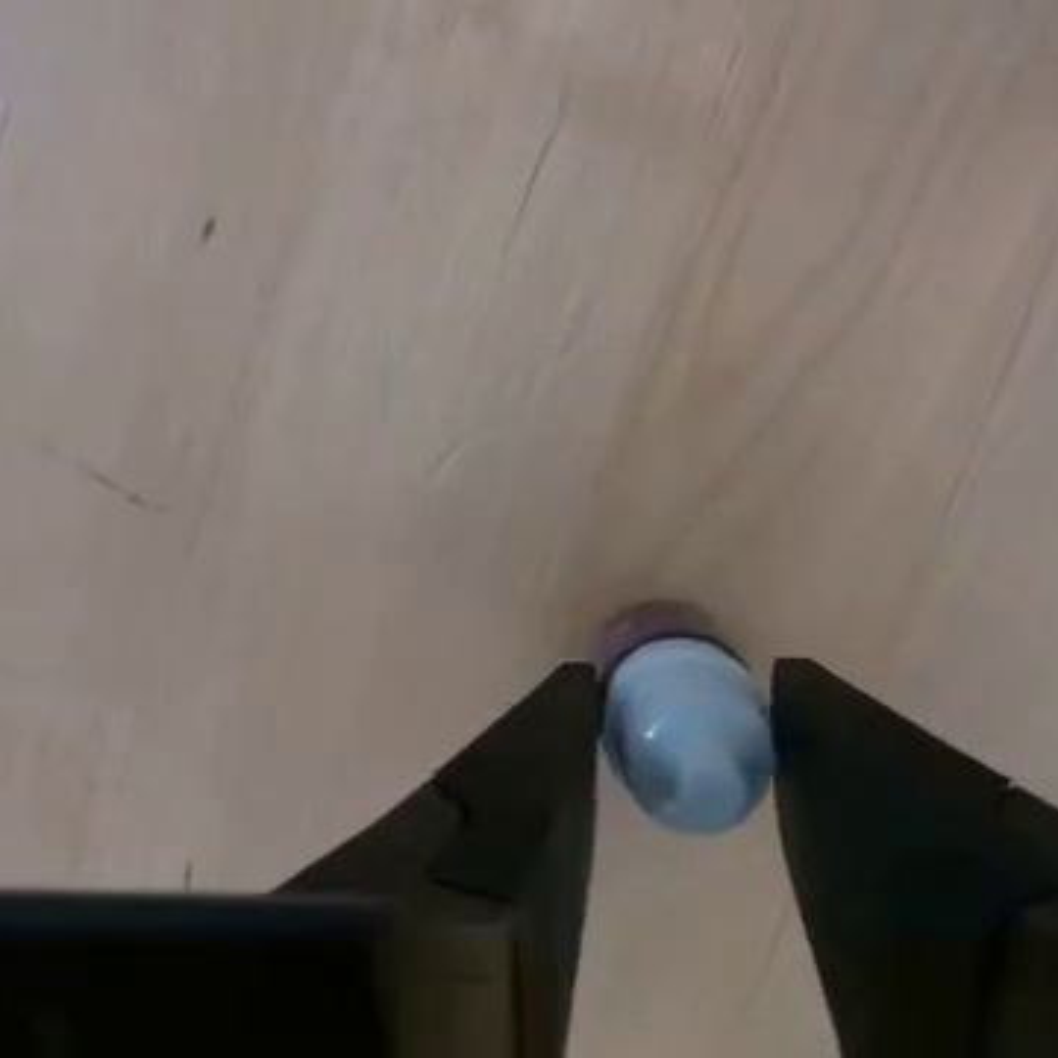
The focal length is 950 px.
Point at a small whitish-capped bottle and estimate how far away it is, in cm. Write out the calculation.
Position in the image: (683, 745)
Edges: (605, 733), (763, 701)
Apparent size = sqrt((763 - 605)^2 + (733 - 701)^2) = 161 px
Real size ≈ 1.6 cm
Depth = focal length * real size / apparent size = 950 * 1.6 / 161 = 9.4 cm
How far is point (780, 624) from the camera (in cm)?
13.1
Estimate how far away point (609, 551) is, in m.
0.13
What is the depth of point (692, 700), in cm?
9.2
